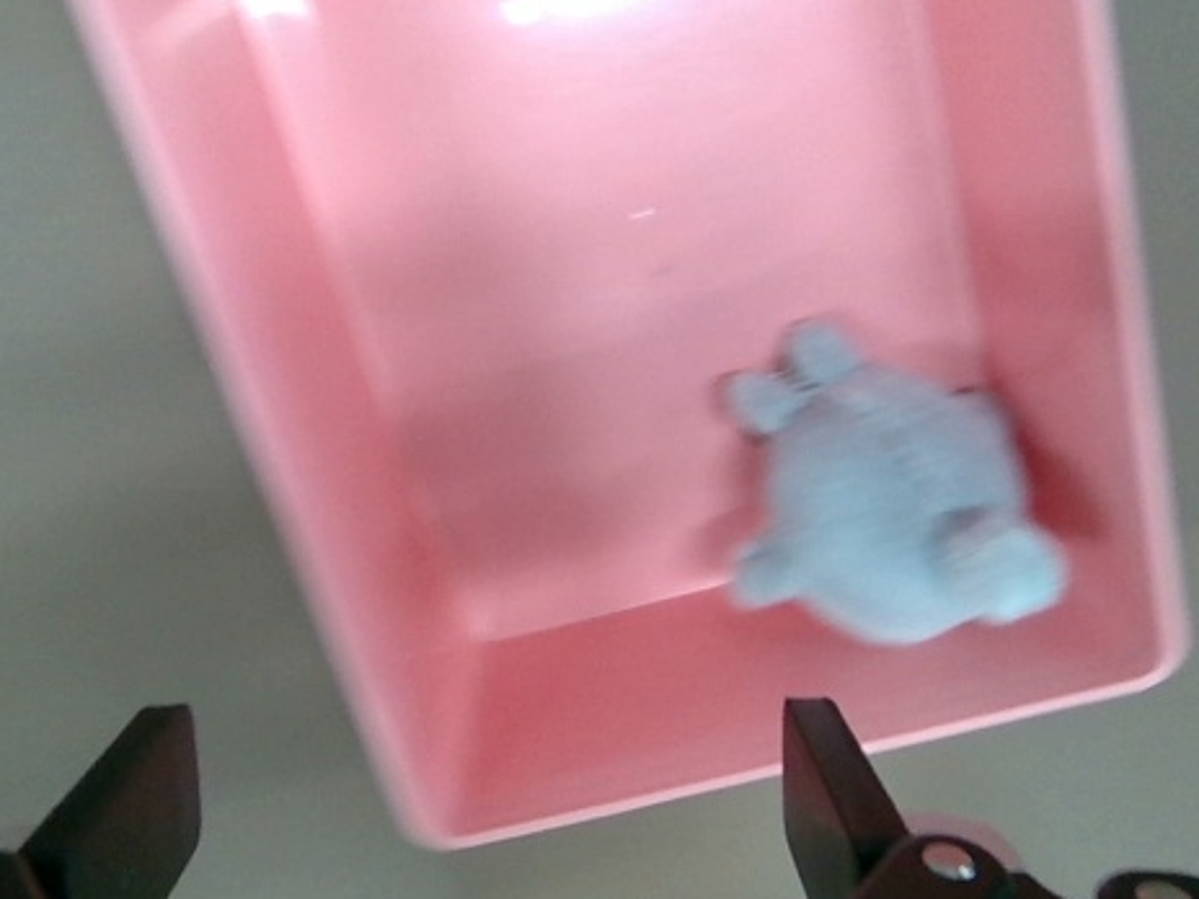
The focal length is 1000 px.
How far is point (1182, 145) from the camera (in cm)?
34.6
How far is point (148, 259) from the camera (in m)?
0.361
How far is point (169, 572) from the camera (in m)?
0.398
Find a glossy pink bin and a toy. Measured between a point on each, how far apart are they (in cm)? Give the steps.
Glossy pink bin: pixel (546, 65), depth ≈ 34.1 cm
Toy: pixel (903, 538), depth ≈ 31.0 cm
Gap in the image plane ≈ 19.1 cm
Depth gap = 34.1 − 31.0 = 3.1 cm
Straight-line distance = √(gap in the image plane² + depth gap²) = √(19.1² + 3.1²) = 19.3 cm
